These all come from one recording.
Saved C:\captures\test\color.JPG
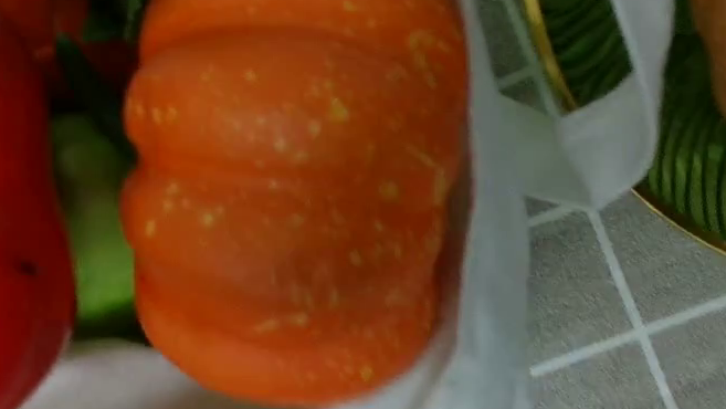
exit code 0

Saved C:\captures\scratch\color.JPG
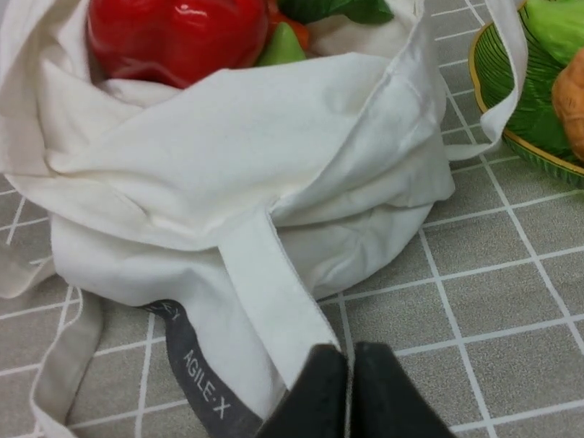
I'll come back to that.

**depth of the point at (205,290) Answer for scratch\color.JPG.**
10.5 inches.

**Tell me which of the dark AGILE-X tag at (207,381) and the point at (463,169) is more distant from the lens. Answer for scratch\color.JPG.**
The point at (463,169).

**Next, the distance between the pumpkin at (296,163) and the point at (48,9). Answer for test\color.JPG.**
2.8 inches.

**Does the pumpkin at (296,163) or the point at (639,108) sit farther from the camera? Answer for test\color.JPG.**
The point at (639,108).

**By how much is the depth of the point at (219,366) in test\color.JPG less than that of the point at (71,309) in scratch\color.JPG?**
6.9 inches.

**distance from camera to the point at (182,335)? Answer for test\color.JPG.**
6.5 inches.

